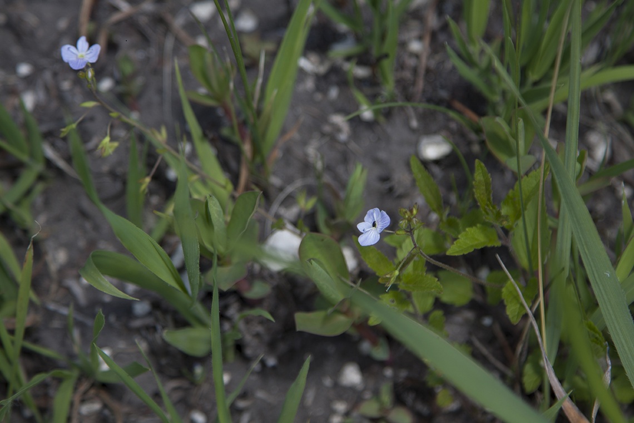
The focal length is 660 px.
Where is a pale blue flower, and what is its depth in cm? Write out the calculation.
Pixel: (80, 54)
Edges: (62, 57), (100, 50)
Size in the image = √((100 − 62)² + (57 − 50)²) = 39 px
True size ≈ 1.1 cm
Depth = focal length × true size ÷ size in the image = 660 × 1.1 ÷ 39 = 18.6 cm
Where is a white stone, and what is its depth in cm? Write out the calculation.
Pixel: (281, 249)
Edges: (270, 269), (291, 231)
Size in the image = √((291 − 270)² + (269 − 231)²) = 43 px
True size ≈ 1.4 cm
Depth = focal length × true size ÷ size in the image = 660 × 1.4 ÷ 43 = 21.5 cm
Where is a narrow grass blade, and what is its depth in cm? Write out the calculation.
Pixel: (203, 148)
Edges: (174, 63), (226, 203)
Size in the image = √((226 − 174)² + (203 − 63)²) = 149 px
True size ≈ 4.7 cm
Depth = focal length × true size ÷ size in the image = 660 × 4.7 ÷ 149 = 20.8 cm
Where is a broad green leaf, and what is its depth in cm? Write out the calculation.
Pixel: (188, 230)
Edges: (182, 159), (195, 297)
Size in the image = √((195 − 182)² + (297 − 159)²) = 139 px
True size ≈ 3.5 cm
Depth = focal length × true size ÷ size in the image = 660 × 3.5 ÷ 139 = 16.6 cm
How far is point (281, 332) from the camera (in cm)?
21.2
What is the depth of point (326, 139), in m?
0.234
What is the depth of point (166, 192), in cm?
22.9
